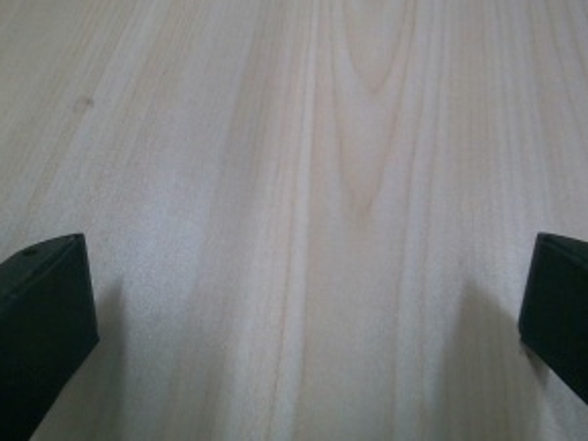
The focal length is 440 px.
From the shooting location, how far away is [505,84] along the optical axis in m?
0.135

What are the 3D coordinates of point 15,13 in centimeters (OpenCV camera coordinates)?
(-9.1, -6.8, 13.7)

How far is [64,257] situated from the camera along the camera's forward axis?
71mm

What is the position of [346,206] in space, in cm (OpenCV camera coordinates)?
(1.3, -0.4, 11.3)

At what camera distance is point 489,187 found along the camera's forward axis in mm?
118

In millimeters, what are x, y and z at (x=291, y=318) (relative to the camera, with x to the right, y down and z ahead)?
(-1, 22, 99)

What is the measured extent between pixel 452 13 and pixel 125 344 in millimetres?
140

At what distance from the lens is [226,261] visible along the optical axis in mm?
104

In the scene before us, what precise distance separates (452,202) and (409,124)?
26 mm

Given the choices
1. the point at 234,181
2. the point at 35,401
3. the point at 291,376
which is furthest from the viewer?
the point at 234,181

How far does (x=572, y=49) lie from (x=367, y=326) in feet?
0.369

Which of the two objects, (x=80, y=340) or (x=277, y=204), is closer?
(x=80, y=340)

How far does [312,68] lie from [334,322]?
7.6 cm

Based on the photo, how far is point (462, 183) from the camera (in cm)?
11.8

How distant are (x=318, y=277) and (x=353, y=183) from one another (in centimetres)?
2.7

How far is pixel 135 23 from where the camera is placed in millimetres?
138

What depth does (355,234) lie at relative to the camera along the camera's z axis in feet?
0.359

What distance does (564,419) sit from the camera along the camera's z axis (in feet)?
0.307

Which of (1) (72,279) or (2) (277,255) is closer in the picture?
(1) (72,279)

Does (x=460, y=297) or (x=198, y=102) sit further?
(x=198, y=102)

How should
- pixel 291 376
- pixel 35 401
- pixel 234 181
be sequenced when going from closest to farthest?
1. pixel 35 401
2. pixel 291 376
3. pixel 234 181

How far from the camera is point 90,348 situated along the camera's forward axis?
0.291 ft

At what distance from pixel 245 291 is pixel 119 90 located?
0.235 feet
